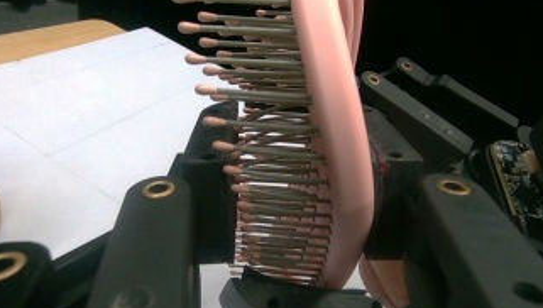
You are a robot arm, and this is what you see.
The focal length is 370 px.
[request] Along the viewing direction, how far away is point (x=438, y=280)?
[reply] 7.3 cm.
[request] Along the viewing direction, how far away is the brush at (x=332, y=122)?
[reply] 7.3 cm.
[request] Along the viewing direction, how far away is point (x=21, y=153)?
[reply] 30.3 cm.
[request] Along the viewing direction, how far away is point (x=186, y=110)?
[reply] 42.0 cm.
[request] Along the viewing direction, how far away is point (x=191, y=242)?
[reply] 6.2 cm.
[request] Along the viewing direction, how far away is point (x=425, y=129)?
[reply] 13.8 cm.
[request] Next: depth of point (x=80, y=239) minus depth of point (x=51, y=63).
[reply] -15.8 cm.
